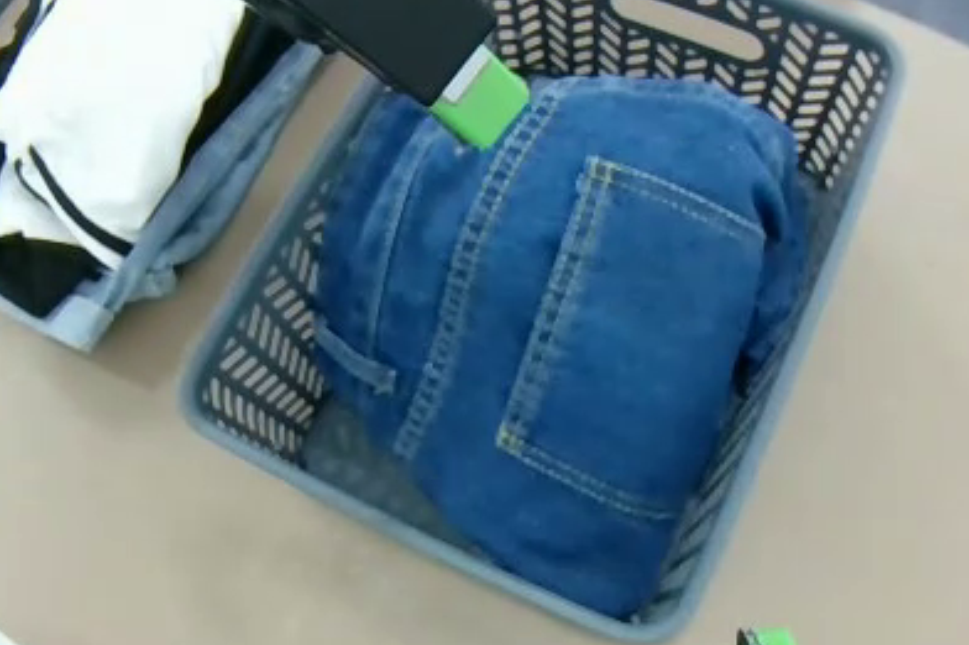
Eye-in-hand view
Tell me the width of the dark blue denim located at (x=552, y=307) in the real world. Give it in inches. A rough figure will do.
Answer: 8 inches
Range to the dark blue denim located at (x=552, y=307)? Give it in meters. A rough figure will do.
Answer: 0.35 meters
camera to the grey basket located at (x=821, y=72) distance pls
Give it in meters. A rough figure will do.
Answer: 0.41 meters
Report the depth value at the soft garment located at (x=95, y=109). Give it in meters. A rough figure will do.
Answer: 0.45 meters
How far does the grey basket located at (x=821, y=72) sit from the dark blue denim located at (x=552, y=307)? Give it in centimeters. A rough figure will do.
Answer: 20 centimeters
